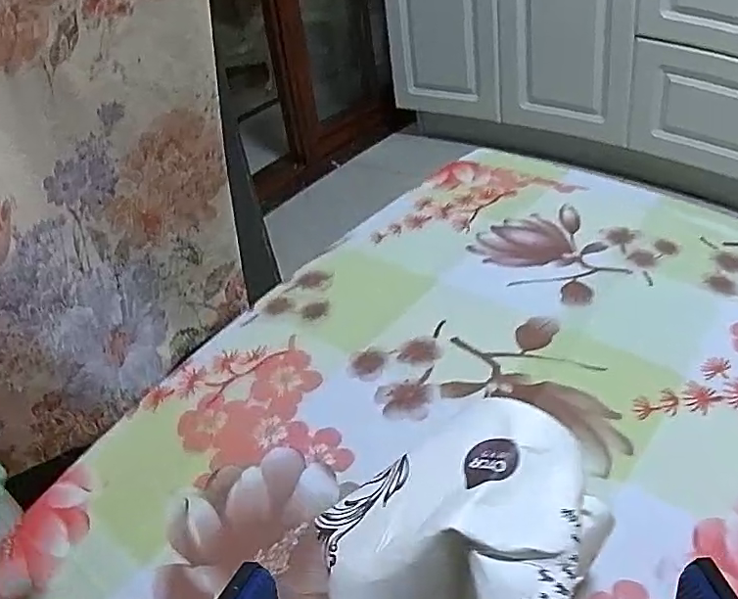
- How much further from the lens than the surface at 132,586 is the surface at 362,158? [m]
- 1.70 m
- How much further from the lens than the surface at 635,135 is the surface at 393,188? [m]
- 0.24 m
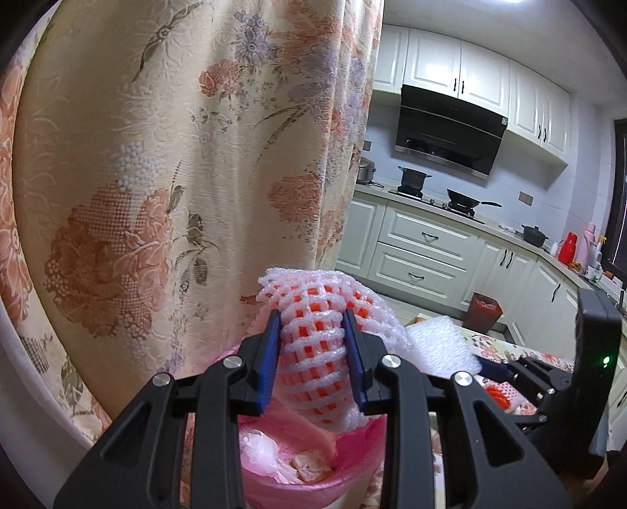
- How much further from the lens than the surface at 503,353 is the surface at 455,88? [m]
- 0.82 m
- How much further from the lens than the surface at 327,385 is the surface at 387,181? [m]
- 1.96 m
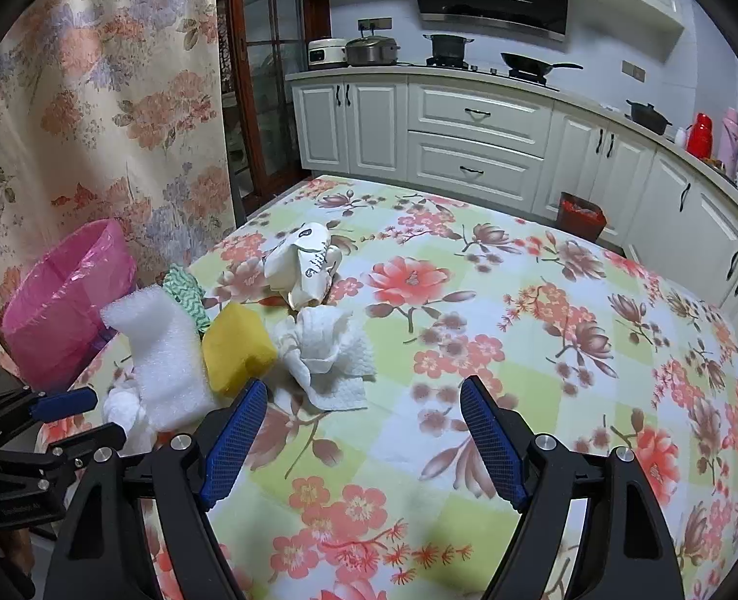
- How much further from the lens than the surface at 511,483 is the surface at 561,239? [m]
- 0.27 m
- How much further from the lens than the surface at 553,348 is the surface at 165,228? [m]
- 0.25 m
